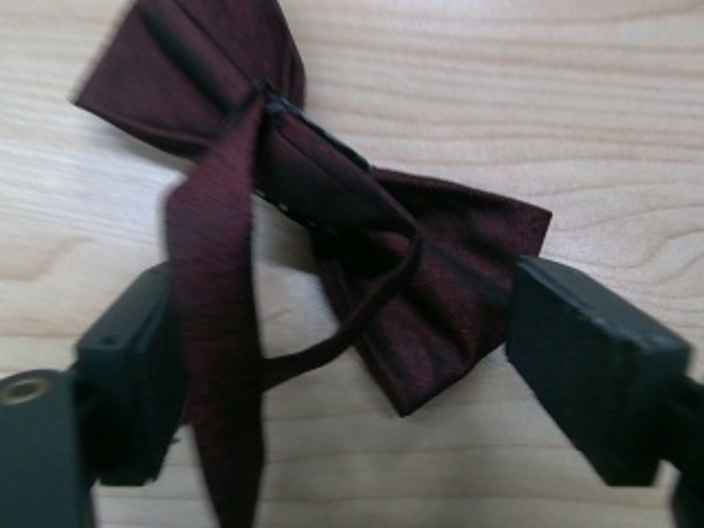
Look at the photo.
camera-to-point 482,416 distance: 11.9cm
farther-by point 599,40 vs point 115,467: 7.0cm
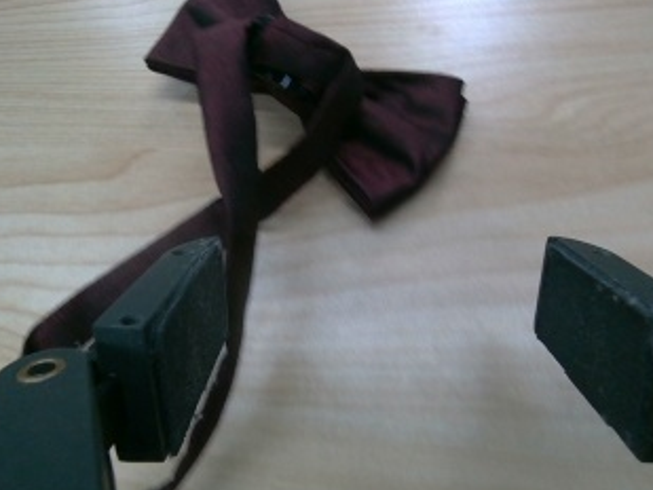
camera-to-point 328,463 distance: 12.0cm
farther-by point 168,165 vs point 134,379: 10.3cm
